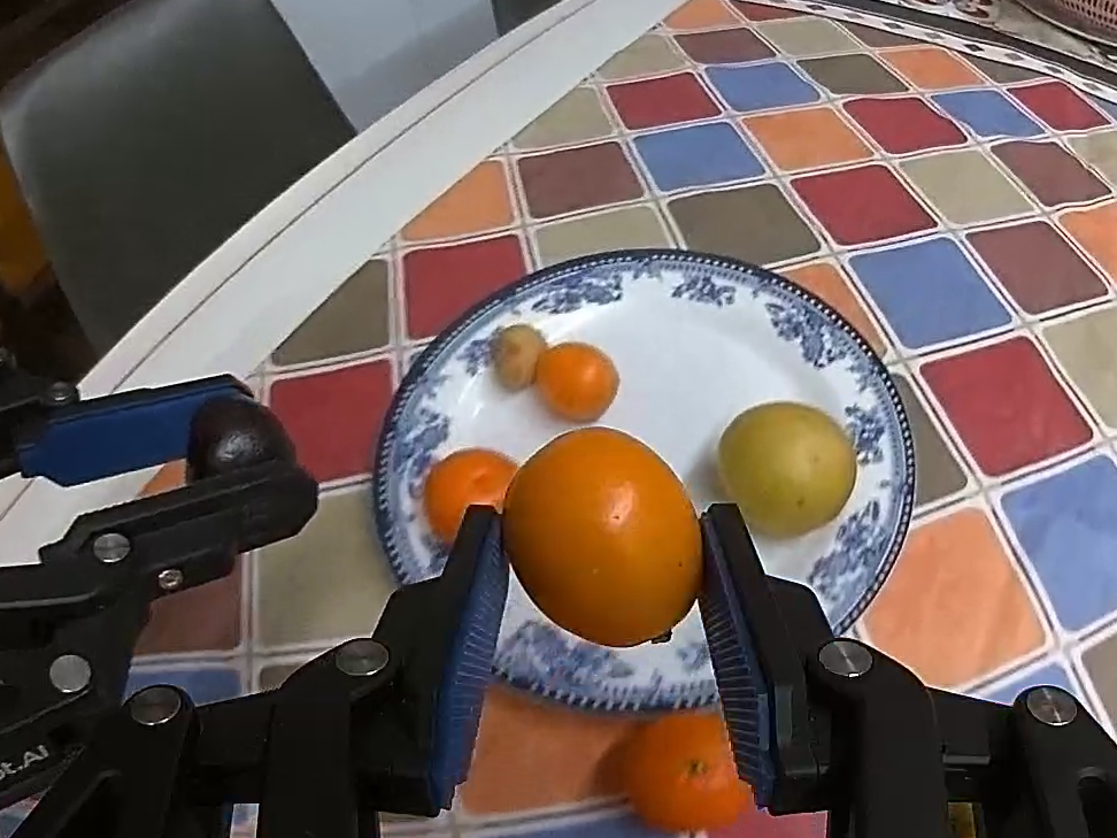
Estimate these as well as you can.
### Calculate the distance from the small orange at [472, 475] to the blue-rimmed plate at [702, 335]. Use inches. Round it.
5 in

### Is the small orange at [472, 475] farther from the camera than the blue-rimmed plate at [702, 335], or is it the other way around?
The blue-rimmed plate

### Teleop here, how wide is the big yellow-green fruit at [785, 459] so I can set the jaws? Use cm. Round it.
4 cm

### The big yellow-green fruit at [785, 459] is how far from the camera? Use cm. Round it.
23 cm

